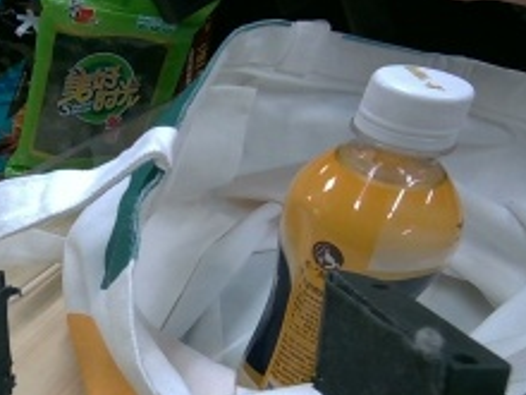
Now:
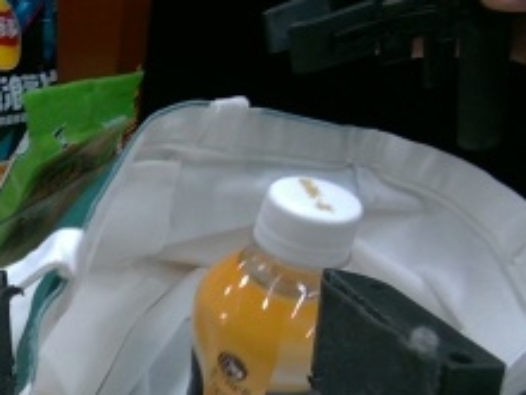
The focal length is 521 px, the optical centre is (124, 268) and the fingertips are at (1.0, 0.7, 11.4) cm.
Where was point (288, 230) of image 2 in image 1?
[394, 111]
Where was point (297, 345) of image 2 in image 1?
[398, 234]
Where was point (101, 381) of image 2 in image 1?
[173, 304]
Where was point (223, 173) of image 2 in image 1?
[299, 101]
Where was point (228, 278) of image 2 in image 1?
[324, 173]
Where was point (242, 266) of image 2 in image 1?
[340, 159]
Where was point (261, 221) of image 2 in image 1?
[364, 107]
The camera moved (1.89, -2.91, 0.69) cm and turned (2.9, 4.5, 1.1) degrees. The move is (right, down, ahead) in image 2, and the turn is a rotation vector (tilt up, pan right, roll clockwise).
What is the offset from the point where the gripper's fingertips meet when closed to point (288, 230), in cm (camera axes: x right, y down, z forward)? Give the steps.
In image 1: (394, 111)
Lens distortion: small
Corrected for the turn = (394, 111) rotated by (-2.9, -4.5, -1.1) degrees = (338, 140)
Disparity in y = 140 - 230 = -90 px
Pixels from centre = 140 - 268 = -128 px
Depth = (focal length · move down - pixels from centre · move ahead) / disparity = (521 · (-2.91) - (-128) · 0.69) / (-90) = (-1516.11 - (-88.32)) / (-90) = -1427.79 / (-90) = 15.9 cm
Right of the camera = (x - centre x) · depth / focal length = (288 - 124) · 15.9 / 521 = 5.0 cm
Down from the camera = (y - centre y) · depth / focal length = (230 - 268) · 15.9 / 521 = -1.2 cm
Offset = (right, down, depth) - fingertips = (5.0, -1.2, 15.9) - (1.0, 0.7, 11.4) = (4.0, -1.9, 4.5) cm
If I closed now, would that point be between the fingertips? no
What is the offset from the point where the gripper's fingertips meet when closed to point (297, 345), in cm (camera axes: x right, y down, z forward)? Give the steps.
In image 1: (398, 234)
Lens distortion: small
Corrected for the turn = (398, 234) rotated by (-2.9, -4.5, -1.1) degrees = (347, 257)
Disparity in y = 257 - 345 = -88 px
Pixels from centre = 257 - 268 = -11 px
Depth = (focal length · move down - pixels from centre · move ahead) / disparity = (521 · (-2.91) - (-11) · 0.69) / (-88) = (-1516.11 - (-7.59)) / (-88) = -1508.52 / (-88) = 17.1 cm
Right of the camera = (x - centre x) · depth / focal length = (297 - 124) · 17.1 / 521 = 5.7 cm
Down from the camera = (y - centre y) · depth / focal length = (345 - 268) · 17.1 / 521 = 2.5 cm
Offset = (right, down, depth) - fingertips = (5.7, 2.5, 17.1) - (1.0, 0.7, 11.4) = (4.7, 1.8, 5.7) cm
If I closed now, would that point be between the fingertips? no
